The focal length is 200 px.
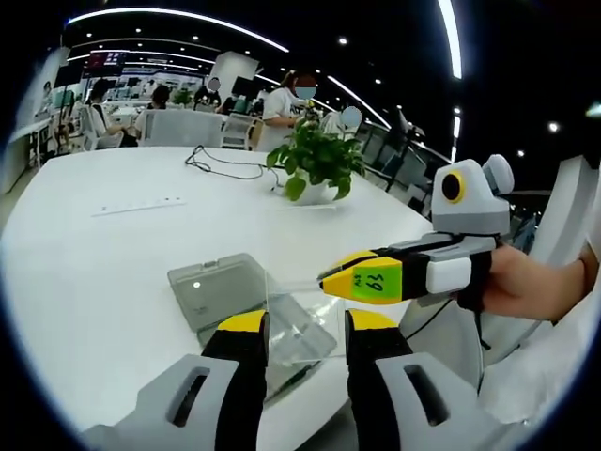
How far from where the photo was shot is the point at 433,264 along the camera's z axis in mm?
97

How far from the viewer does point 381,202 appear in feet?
4.205

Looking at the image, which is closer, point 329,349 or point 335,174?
point 329,349

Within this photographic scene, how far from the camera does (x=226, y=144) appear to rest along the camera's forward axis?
2498mm

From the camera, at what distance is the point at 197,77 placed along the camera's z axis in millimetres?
3649

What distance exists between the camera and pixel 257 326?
0.086 m

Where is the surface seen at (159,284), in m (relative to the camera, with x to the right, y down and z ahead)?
(-0.241, 0.099, 0.251)

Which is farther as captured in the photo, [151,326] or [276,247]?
[276,247]

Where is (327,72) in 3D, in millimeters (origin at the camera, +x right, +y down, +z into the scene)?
(575, -3869, 3935)

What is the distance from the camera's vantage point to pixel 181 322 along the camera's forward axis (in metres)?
0.221

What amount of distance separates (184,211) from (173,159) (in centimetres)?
44.1

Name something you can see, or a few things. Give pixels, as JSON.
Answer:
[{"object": "clear divider", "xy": [288, 311]}]

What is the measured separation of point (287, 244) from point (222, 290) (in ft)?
0.774

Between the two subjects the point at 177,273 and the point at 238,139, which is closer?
the point at 177,273

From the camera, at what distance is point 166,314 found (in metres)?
0.218

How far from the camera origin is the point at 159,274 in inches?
10.46

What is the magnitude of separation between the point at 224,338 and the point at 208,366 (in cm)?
2.2

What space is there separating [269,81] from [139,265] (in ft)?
19.213
